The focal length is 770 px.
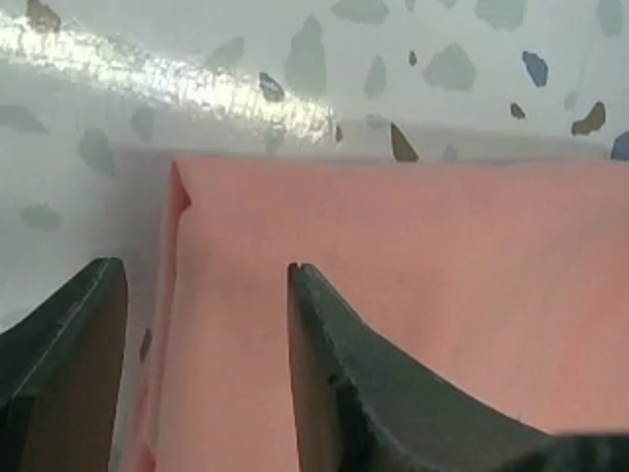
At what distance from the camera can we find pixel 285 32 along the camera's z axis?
23.8 cm

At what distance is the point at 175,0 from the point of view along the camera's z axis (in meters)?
0.219

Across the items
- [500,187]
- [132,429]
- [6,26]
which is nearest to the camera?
[6,26]

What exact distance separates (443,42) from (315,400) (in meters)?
0.192

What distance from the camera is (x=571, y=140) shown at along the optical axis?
0.990 feet

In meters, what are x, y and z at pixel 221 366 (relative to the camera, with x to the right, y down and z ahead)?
(-0.026, 0.035, 0.212)

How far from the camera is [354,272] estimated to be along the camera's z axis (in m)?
0.215

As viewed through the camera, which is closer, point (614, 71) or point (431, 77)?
point (431, 77)

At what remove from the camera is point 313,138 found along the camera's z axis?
0.817ft

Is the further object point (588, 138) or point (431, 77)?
point (588, 138)

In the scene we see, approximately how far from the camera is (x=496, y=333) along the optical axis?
0.244m

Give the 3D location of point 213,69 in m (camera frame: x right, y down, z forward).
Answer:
(-0.031, -0.051, 0.229)

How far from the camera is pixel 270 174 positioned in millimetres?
220

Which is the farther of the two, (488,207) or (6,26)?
(488,207)

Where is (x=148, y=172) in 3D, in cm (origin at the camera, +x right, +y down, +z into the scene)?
(-5.0, -1.9, 22.5)

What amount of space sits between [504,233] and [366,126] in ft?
0.183

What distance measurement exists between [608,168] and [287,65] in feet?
0.412

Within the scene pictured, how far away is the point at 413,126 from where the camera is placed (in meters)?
0.267

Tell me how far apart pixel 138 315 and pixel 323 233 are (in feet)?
0.205

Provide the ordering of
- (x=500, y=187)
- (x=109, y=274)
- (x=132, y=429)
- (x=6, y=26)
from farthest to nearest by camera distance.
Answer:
1. (x=500, y=187)
2. (x=132, y=429)
3. (x=6, y=26)
4. (x=109, y=274)

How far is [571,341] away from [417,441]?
215mm

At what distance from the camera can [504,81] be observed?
28.2 centimetres

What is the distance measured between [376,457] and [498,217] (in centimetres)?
18.4
